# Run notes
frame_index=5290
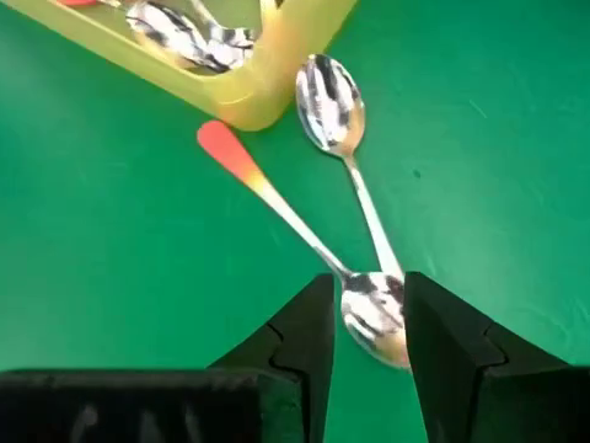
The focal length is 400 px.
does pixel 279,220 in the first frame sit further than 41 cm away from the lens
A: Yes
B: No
B
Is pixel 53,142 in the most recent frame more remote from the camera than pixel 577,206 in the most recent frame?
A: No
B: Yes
B
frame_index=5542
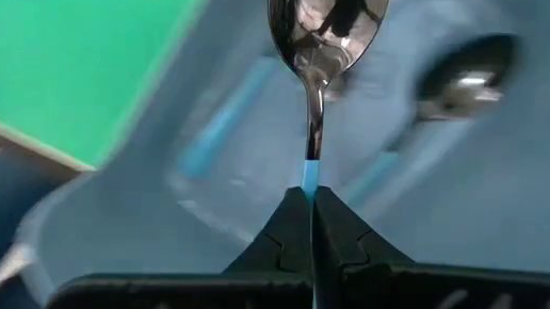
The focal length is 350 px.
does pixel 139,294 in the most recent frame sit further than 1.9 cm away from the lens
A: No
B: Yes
B
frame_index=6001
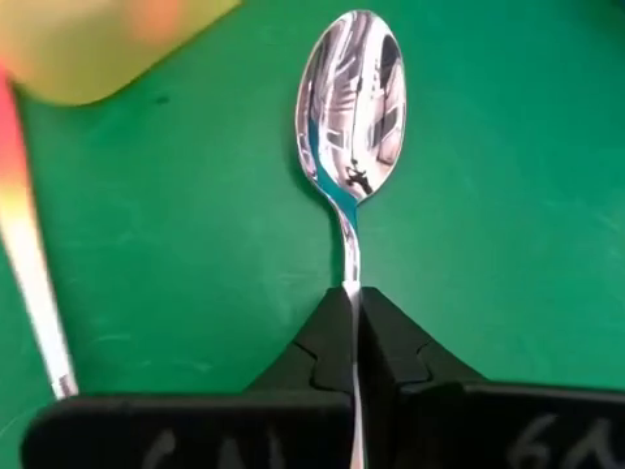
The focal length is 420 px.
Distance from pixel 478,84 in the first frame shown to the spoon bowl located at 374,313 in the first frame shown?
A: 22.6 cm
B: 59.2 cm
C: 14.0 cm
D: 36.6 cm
C
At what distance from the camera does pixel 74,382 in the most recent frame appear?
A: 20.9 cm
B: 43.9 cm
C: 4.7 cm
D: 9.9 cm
D
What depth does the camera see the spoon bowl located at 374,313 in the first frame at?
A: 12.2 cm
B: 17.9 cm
B
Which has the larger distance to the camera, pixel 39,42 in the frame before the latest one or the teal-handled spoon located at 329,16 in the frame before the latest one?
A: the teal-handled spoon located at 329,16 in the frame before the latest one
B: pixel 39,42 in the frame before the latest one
B
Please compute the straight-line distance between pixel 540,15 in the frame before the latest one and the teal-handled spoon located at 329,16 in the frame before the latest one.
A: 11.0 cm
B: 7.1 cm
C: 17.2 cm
C
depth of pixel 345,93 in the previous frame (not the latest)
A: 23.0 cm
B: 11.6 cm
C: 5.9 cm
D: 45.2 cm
A
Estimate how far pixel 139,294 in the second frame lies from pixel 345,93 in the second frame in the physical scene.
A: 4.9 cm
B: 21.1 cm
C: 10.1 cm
B
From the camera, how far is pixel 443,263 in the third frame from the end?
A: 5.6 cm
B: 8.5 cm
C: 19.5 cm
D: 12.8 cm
C
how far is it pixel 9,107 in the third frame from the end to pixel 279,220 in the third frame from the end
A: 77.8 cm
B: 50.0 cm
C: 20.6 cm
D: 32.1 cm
C
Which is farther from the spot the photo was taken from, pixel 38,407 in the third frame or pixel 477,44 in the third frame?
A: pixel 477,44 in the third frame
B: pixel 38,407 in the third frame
A
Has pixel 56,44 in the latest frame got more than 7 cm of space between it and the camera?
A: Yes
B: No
A
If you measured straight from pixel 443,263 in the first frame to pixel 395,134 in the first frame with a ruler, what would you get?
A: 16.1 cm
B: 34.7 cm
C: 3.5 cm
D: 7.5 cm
D
